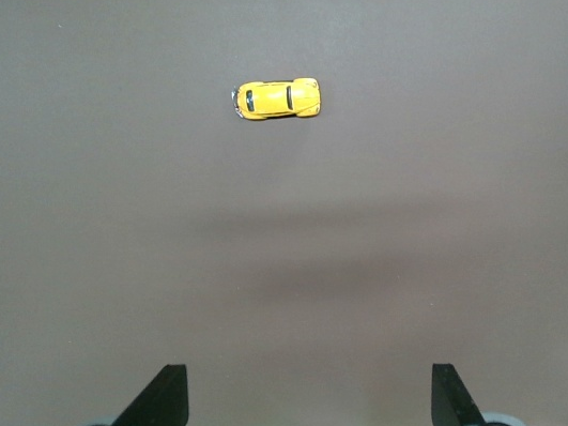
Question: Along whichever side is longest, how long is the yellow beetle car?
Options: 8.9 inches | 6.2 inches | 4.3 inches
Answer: 4.3 inches

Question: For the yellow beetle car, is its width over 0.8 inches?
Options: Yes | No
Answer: Yes

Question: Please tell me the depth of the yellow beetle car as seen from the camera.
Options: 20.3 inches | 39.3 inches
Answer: 20.3 inches

